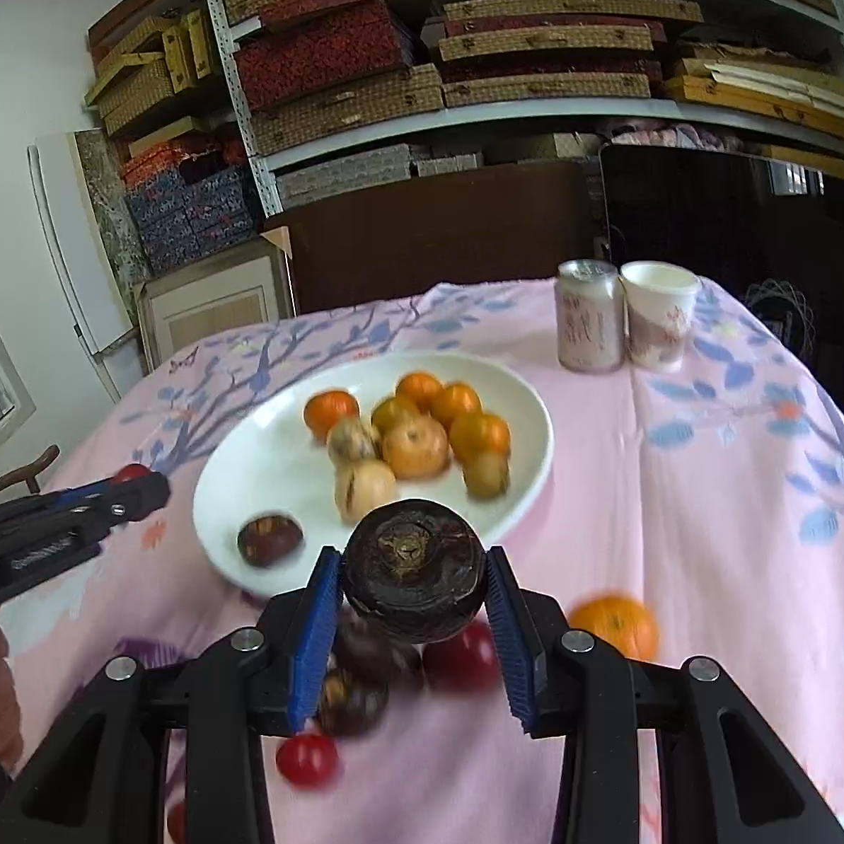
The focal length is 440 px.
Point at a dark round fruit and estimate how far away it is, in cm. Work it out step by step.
Position in the image: (414, 579)
Edges: (377, 624), (457, 514)
Span in the image = √((457 − 377)² + (624 − 514)²) = 136 px
Physical span ≈ 3.9 cm
Depth = focal length × physical span ÷ span in the image = 440 × 3.9 ÷ 136 = 12.6 cm
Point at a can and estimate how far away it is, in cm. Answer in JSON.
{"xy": [587, 315], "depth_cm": 33.8}
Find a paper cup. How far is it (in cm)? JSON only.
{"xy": [658, 313], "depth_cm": 31.0}
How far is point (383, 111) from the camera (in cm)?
86.4
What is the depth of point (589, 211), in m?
0.92
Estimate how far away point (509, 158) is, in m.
0.99
